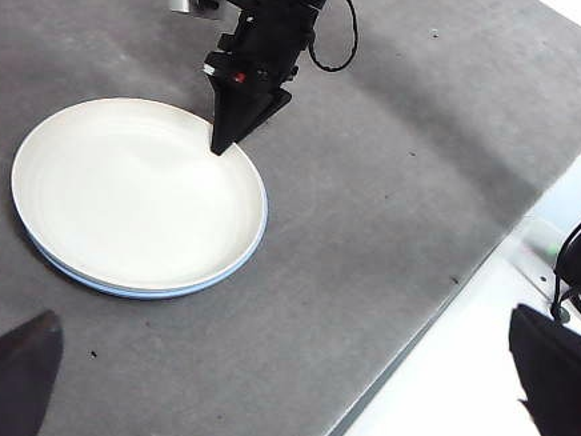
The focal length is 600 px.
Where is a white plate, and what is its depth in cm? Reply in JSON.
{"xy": [128, 204], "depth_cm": 52.0}
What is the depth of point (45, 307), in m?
0.445
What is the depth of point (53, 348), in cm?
12.0
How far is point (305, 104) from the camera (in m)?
0.679
